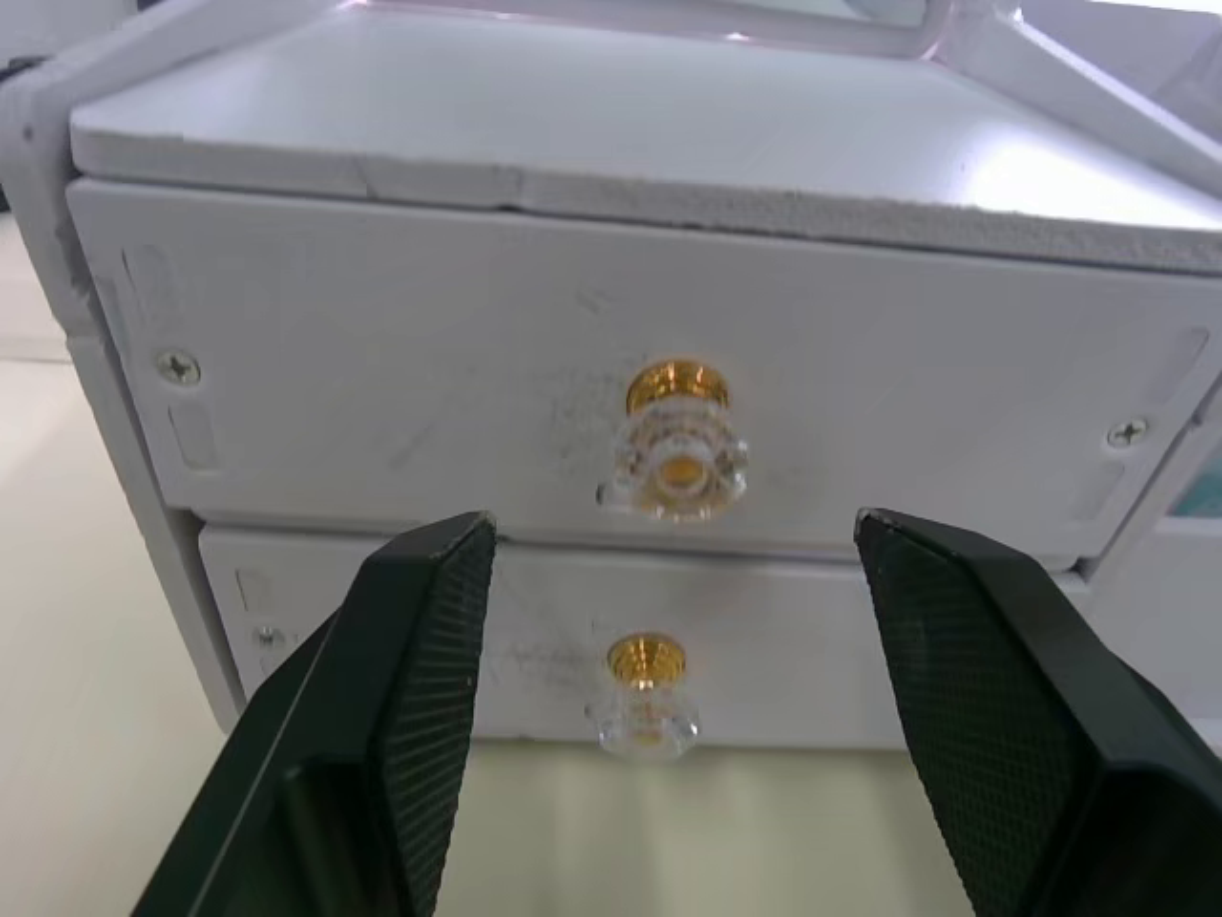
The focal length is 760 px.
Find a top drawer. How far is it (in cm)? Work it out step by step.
Location: (409, 363)
Opposite edges: (118, 346), (1177, 430)
Apparent span = √((1177 - 118)² + (430 - 346)²) = 1062 px
Actual span ≈ 14.0 cm
Distance from the camera = focal length × actual span / apparent span = 760 × 14.0 / 1062 = 10.0 cm
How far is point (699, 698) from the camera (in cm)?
13.5
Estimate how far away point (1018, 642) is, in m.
0.063
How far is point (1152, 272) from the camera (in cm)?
9.0
